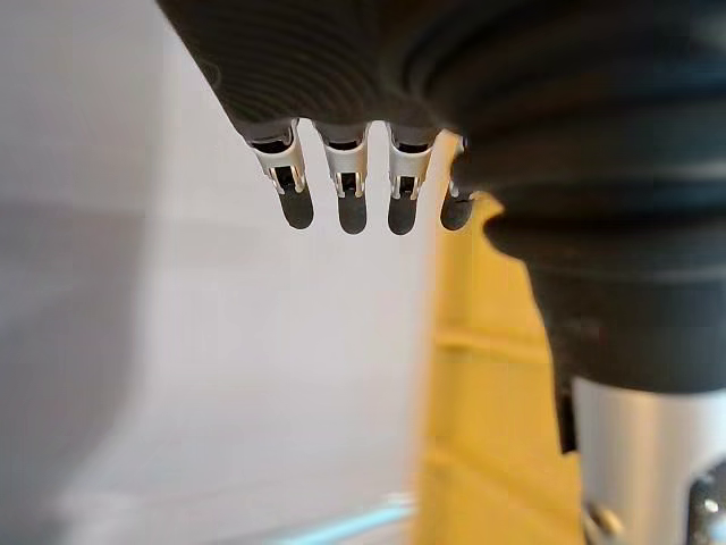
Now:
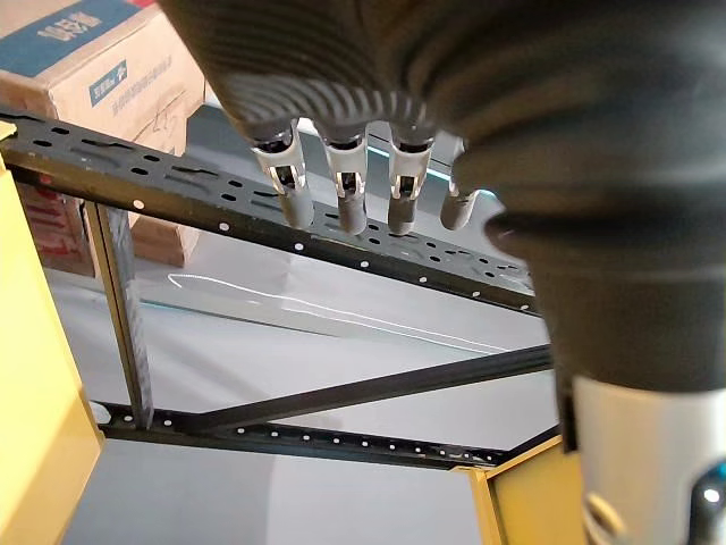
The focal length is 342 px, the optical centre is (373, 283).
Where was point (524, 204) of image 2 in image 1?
on the gripper
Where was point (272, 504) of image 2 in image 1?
out of view
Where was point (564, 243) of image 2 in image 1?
on the gripper
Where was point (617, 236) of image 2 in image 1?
on the gripper
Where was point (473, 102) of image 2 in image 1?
on the gripper
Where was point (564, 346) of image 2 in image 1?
on the gripper
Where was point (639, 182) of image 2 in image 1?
on the gripper
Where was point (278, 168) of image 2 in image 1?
on the gripper
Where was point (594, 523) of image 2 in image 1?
on the gripper
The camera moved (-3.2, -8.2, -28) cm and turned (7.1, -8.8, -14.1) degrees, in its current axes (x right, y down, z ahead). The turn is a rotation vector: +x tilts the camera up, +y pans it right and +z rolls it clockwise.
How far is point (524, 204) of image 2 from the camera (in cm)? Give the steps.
In image 1: it moves with the camera, so can't triangulate
Depth ≈ 6.4 cm
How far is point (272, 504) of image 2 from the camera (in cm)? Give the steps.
In image 1: out of view, so can't triangulate
Depth ≈ 72.7 cm
